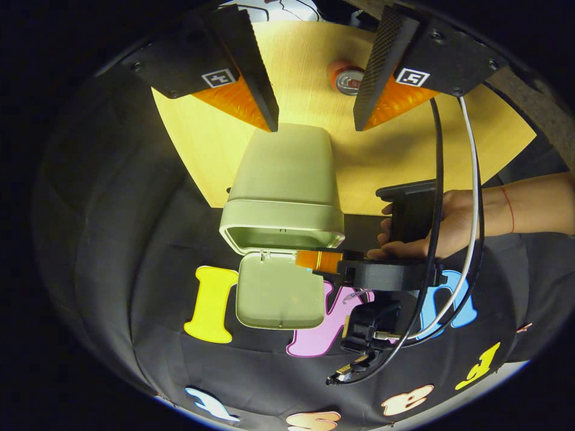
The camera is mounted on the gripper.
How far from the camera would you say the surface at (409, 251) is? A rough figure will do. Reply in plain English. I'd estimate 15 cm.
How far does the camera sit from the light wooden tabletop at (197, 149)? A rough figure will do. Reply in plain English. The depth is 45 cm.
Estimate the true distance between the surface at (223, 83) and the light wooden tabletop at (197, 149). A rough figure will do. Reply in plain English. That's roughly 45 cm.
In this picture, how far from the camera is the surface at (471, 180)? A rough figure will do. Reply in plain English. About 45 cm from the camera.
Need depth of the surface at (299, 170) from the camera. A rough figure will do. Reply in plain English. The surface at (299, 170) sits about 30 cm away.
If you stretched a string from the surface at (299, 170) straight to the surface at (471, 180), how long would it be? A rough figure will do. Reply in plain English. Estimated: 67 cm.
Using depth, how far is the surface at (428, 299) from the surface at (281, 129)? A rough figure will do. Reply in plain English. Around 75 cm.
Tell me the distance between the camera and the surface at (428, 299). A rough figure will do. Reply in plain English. Close to 48 cm.
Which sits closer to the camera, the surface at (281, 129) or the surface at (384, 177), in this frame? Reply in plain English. Looks like the surface at (281, 129).
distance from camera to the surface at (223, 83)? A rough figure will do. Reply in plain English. About 7 cm from the camera.
